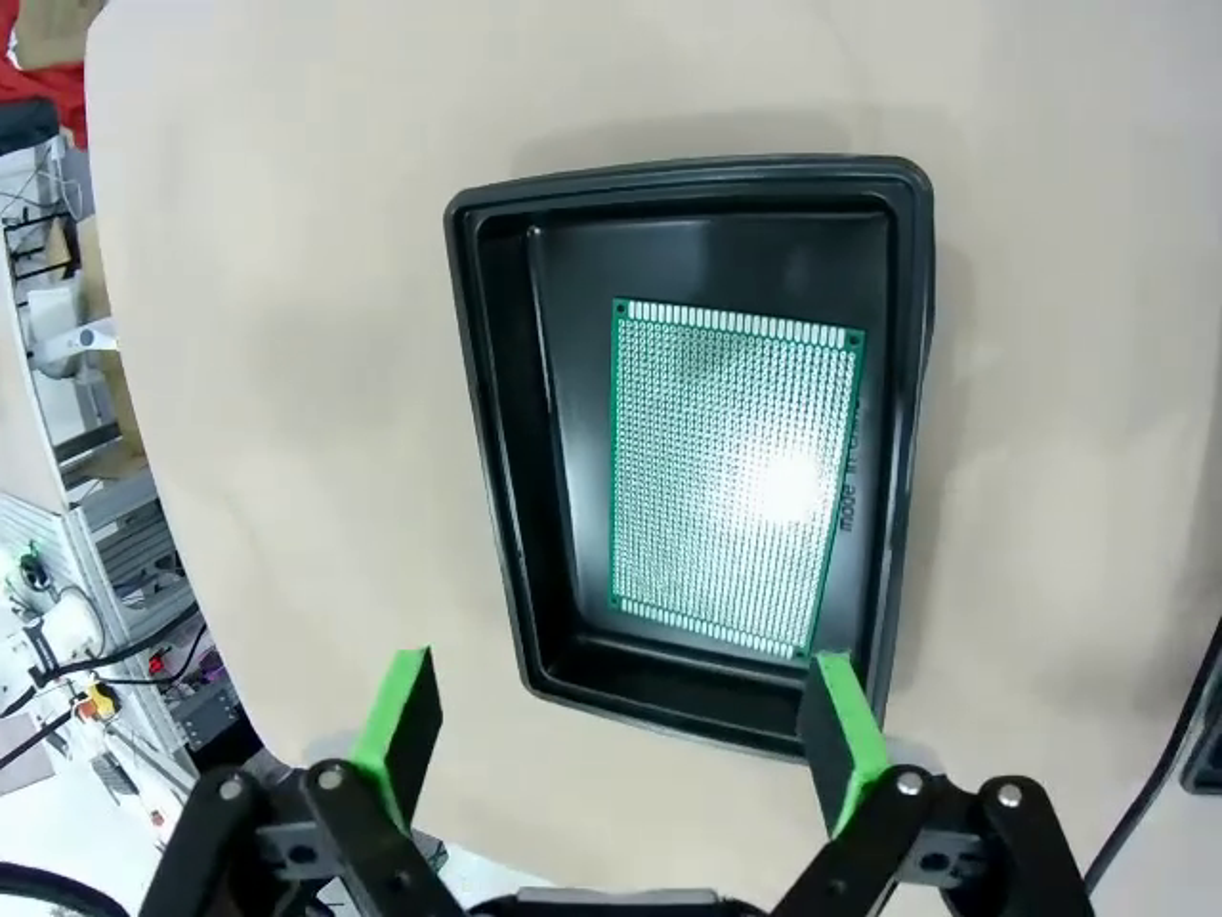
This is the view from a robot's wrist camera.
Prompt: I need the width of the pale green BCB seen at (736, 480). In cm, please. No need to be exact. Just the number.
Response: 8

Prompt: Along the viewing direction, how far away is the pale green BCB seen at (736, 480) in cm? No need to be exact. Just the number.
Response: 22

